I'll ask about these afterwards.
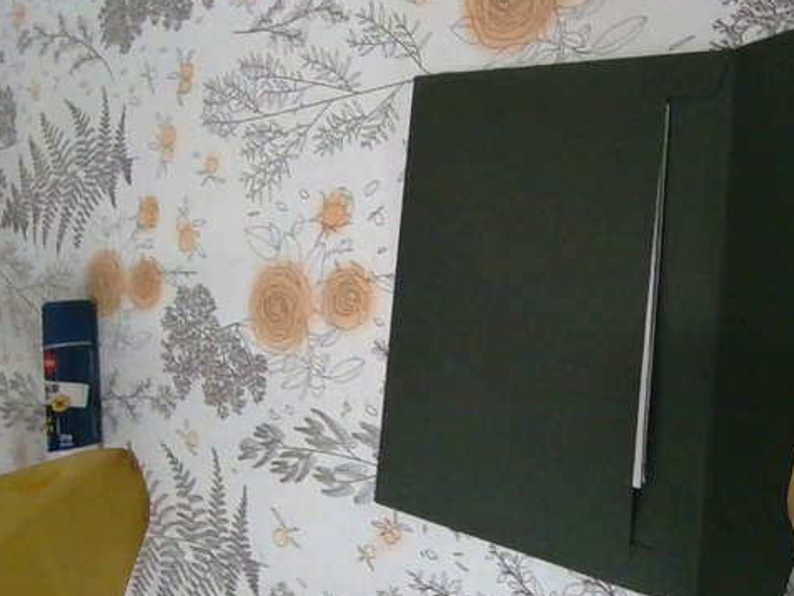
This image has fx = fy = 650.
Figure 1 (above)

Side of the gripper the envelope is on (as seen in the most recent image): right
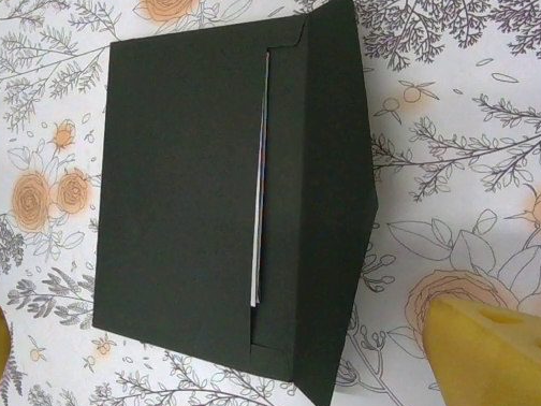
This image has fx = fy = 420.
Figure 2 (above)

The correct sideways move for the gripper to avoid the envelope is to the right.
